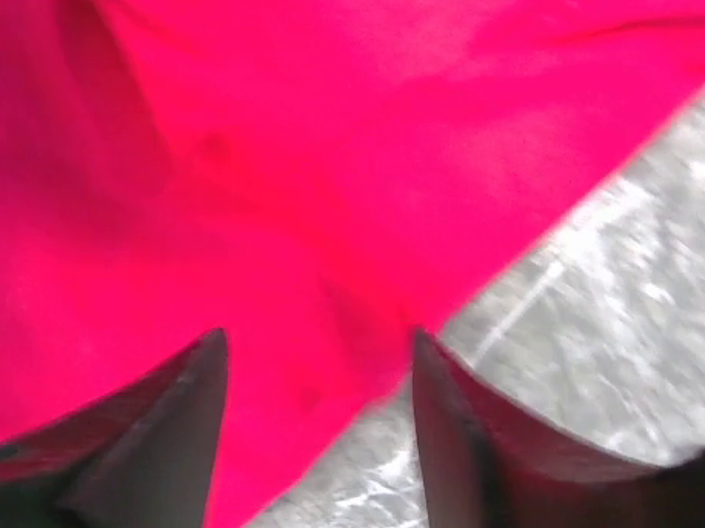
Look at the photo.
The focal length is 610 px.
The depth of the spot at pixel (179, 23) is 216 mm.
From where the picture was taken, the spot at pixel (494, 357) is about 236 mm away.
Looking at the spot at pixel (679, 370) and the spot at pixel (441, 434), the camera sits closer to the spot at pixel (441, 434).
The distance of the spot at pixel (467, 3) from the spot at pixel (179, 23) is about 103 mm.
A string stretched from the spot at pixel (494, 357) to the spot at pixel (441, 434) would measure 138 mm.
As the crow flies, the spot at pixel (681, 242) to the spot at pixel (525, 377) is 79 mm.
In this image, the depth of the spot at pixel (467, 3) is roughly 214 mm.
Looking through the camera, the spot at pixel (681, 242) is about 234 mm away.
